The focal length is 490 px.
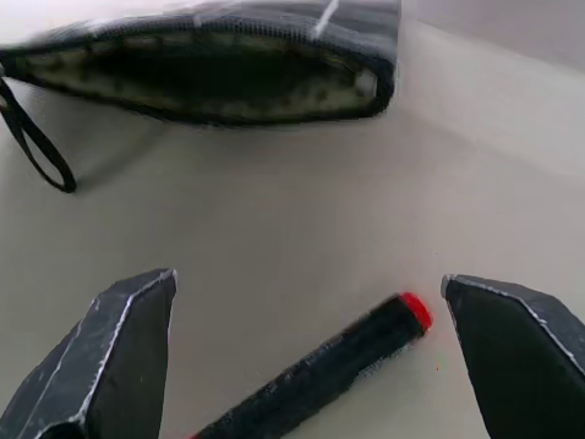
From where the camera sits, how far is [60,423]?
0.178 feet

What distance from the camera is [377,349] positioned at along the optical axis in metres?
0.17

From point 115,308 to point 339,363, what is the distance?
11.8 centimetres

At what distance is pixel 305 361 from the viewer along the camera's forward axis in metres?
0.17

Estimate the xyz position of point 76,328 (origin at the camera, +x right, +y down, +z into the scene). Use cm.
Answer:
(-3.2, 1.6, 6.9)

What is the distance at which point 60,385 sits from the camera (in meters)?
0.06

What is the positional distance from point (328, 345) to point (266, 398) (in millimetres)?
29

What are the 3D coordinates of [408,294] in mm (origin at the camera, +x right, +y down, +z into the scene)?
(44, 28, 184)

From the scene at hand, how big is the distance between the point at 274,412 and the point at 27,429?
12.4 centimetres

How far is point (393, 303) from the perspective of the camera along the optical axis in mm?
180

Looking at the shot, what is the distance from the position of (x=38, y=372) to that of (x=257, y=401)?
121 millimetres

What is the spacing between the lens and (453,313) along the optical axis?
3.95 inches

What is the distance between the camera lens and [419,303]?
0.593 feet

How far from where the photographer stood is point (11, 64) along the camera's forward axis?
0.741 ft

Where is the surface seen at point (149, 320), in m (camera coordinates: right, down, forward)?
(-0.024, 0.017, 0.079)

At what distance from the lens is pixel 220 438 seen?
0.17 metres

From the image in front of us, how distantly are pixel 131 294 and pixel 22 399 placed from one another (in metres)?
0.02
